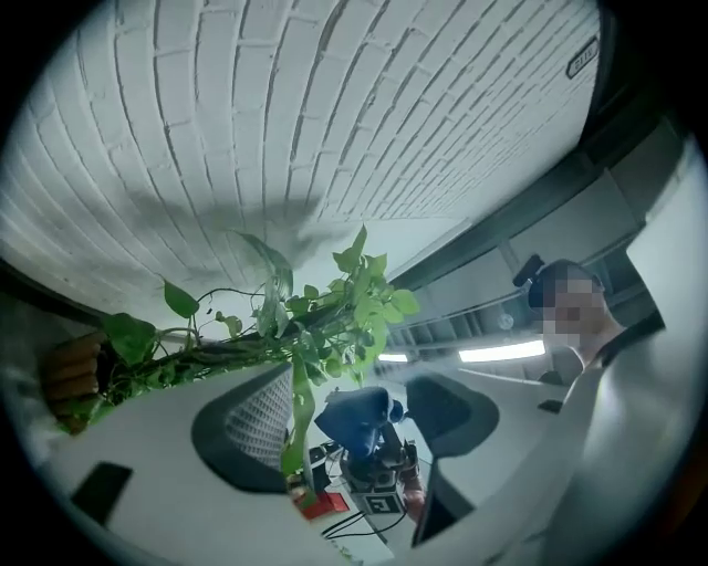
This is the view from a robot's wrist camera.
In terms of depth, which comes first from the camera: the spot at (479, 263) or the spot at (246, 341)? Answer in a sentence.
Looking at the spot at (479, 263) and the spot at (246, 341), the camera sits closer to the spot at (246, 341).
What's the depth to the spot at (462, 290)? Tell me briefly.
The spot at (462, 290) is at a depth of 1.990 m.
Straight-line distance, the spot at (462, 290) to the spot at (488, 344)? Answer in a sentence.
The Euclidean distance from the spot at (462, 290) to the spot at (488, 344) measures 1.052 m.
Please report the distance between the lens and the spot at (306, 306). Answer in a sentence.
The camera sees the spot at (306, 306) at a depth of 0.762 m.
Guess how far the spot at (488, 344) is from the lens. Answer in a sentence.
In camera coordinates, the spot at (488, 344) has a depth of 2.043 m.
Looking at this photo, what's the depth of the spot at (368, 327)? Answer in a sentence.
The estimated depth of the spot at (368, 327) from the camera is 0.748 m.
Please tell me the depth of the spot at (394, 161) as seen from the camera. Answer in a sentence.
The camera sees the spot at (394, 161) at a depth of 0.470 m.
